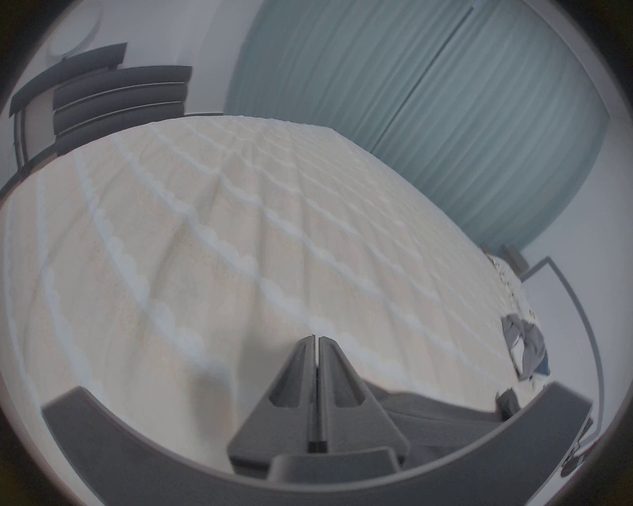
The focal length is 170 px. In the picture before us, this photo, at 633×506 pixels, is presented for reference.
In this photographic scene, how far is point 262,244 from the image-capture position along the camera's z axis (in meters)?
0.168

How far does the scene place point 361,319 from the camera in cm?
16.5

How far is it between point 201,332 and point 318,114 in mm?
1603

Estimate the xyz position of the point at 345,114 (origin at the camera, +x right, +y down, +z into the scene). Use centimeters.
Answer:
(23.0, -107.7, 109.1)

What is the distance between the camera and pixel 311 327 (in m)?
0.138

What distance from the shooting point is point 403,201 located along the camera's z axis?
531 mm

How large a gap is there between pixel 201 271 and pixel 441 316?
0.326 metres

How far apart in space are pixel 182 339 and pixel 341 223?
23.7cm

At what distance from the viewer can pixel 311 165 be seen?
361mm

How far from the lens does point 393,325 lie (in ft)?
0.577

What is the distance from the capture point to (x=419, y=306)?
8.60 inches

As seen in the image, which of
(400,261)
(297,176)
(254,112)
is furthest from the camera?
(254,112)

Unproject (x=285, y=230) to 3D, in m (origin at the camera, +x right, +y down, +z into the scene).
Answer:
(-0.035, -0.026, 0.195)

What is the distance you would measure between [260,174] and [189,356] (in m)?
0.252

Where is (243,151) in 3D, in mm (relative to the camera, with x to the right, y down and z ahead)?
(-135, -191, 278)

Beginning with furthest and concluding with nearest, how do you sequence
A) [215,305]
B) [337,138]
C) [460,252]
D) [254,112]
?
1. [254,112]
2. [337,138]
3. [460,252]
4. [215,305]

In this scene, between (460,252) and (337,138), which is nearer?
(460,252)

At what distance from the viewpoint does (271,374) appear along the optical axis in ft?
0.335

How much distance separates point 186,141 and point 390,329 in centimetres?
42.8

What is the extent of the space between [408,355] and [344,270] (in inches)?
4.83

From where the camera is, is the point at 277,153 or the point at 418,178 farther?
the point at 418,178

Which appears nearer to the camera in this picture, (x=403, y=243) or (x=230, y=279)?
(x=230, y=279)

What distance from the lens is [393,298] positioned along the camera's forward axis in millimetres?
204
